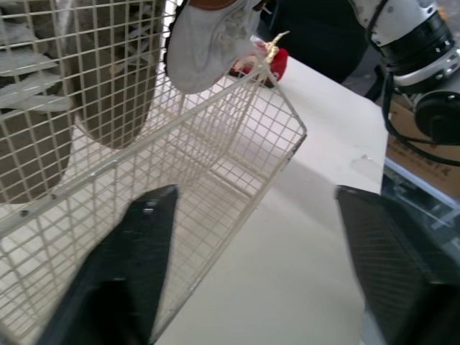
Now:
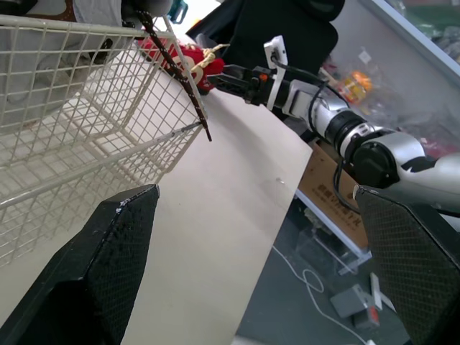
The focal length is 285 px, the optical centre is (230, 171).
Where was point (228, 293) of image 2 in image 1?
[349, 278]
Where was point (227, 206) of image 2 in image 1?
[326, 196]
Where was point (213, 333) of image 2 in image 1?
[346, 315]
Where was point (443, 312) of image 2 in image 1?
on the gripper
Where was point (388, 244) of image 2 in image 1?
on the gripper
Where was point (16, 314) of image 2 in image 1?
on the gripper
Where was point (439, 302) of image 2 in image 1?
on the gripper
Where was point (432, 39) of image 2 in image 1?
out of view
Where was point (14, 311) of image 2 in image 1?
on the gripper
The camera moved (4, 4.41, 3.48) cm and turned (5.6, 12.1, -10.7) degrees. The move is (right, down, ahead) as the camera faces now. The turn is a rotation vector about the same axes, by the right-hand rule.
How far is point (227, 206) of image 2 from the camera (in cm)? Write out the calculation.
Same point in image 1: (326, 196)
Lens distortion: small
With the camera's turn undone = (326, 196) rotated by (-5.6, -12.1, 10.7) degrees = (255, 234)
Shift in x = 255 - 227 = 28 px
Pixels from centre = 255 - 230 = 25 px
Depth = (focal length * move right - pixels from centre * move ahead) / shift = (285 * 4 - 25 * 3.48) / 28 = (1140 - 87) / 28 = 1053 / 28 = 37.6 cm
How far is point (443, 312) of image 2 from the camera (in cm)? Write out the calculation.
Same point in image 1: it moves with the camera, so can't triangulate
Depth by eye: about 6.2 cm
